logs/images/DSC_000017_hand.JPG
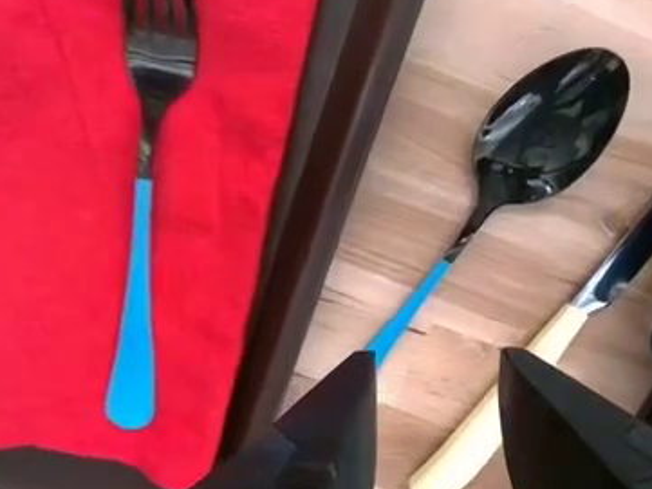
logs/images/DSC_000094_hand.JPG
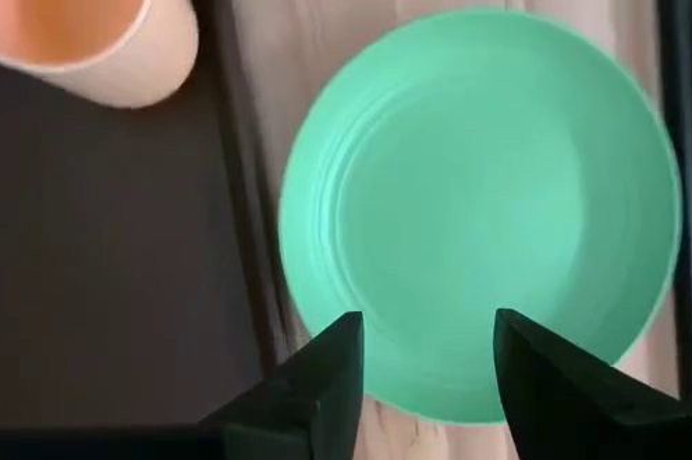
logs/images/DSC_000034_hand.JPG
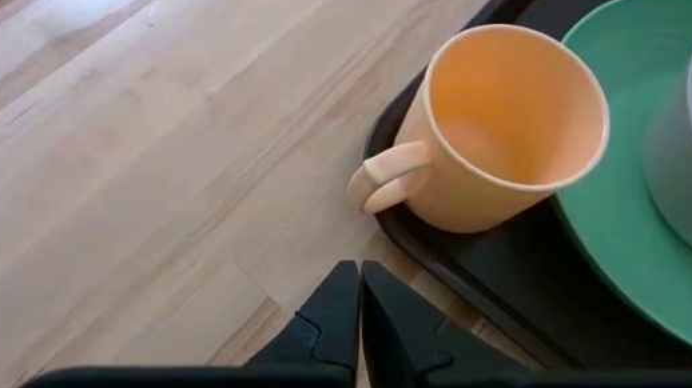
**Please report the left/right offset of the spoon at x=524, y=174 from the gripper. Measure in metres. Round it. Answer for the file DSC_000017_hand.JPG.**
right 0.04

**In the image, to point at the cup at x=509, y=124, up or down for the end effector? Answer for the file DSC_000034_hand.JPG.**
up

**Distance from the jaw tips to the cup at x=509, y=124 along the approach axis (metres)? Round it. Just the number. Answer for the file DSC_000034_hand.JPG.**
0.17

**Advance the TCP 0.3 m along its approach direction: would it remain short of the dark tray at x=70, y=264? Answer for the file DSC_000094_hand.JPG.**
no

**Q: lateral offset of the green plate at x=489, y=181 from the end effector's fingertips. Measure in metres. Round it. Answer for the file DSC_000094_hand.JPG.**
right 0.06

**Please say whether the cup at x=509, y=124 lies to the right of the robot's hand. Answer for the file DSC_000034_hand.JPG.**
yes

